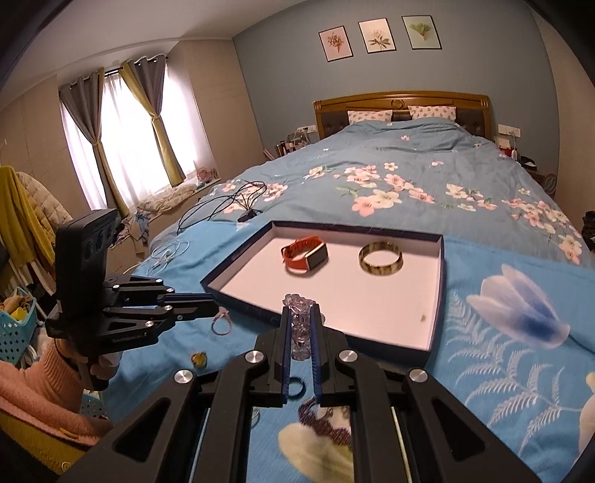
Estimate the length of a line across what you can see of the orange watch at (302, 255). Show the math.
True size ≈ 6.4 cm
Opposite edges: (283, 261), (326, 248)
Size in pixels = sqrt((326 - 283)^2 + (261 - 248)^2) = 45 px
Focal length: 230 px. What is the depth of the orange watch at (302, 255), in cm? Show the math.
Distance from the camera = focal length * true size / size in pixels = 230 * 6.4 / 45 = 32.7 cm
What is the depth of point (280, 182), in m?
1.106
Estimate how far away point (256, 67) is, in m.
2.100
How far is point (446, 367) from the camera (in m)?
0.159
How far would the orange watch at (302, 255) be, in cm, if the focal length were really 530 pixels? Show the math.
Distance from the camera = focal length * true size / size in pixels = 530 * 6.4 / 45 = 75.4 cm
